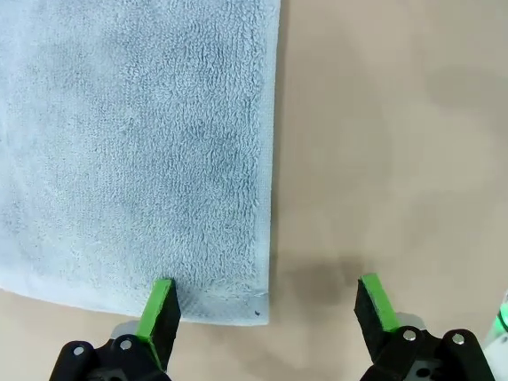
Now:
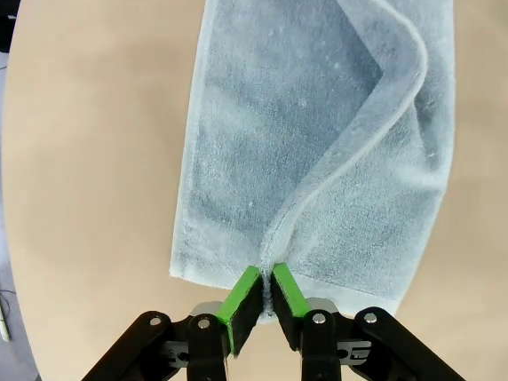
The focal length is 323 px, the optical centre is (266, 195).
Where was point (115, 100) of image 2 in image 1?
out of view
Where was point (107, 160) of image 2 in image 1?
out of view
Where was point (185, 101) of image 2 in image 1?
out of view
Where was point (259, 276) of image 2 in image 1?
on the gripper
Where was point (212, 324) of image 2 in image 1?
on the gripper
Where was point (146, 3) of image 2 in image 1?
out of view
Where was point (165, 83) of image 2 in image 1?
out of view
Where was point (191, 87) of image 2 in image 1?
out of view
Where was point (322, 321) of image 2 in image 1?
on the gripper
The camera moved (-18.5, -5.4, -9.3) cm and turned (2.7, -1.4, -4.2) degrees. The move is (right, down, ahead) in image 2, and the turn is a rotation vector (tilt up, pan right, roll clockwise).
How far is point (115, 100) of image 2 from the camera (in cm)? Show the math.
Match in image 1: out of view, so can't triangulate
Depth ≈ 20.9 cm
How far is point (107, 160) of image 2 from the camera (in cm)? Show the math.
Match in image 1: out of view, so can't triangulate
Depth ≈ 21.9 cm
